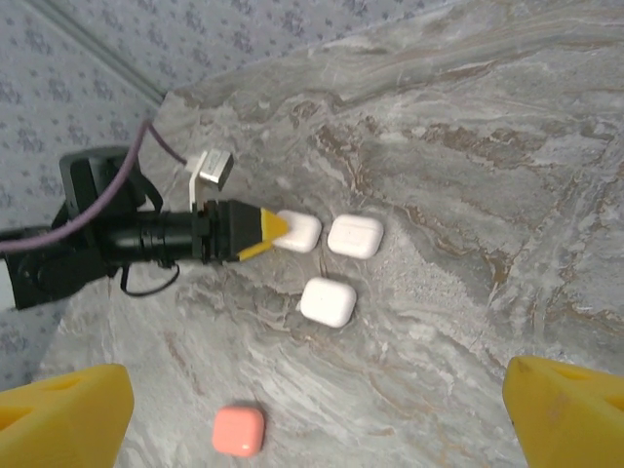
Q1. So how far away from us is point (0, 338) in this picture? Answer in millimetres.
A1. 676 millimetres

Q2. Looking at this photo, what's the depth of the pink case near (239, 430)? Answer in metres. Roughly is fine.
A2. 0.38 metres

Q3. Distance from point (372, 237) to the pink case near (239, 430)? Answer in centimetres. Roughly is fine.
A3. 24 centimetres

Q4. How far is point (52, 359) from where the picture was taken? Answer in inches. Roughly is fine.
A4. 26 inches

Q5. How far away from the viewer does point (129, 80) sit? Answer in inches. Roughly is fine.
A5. 33 inches

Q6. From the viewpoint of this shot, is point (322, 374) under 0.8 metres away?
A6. yes

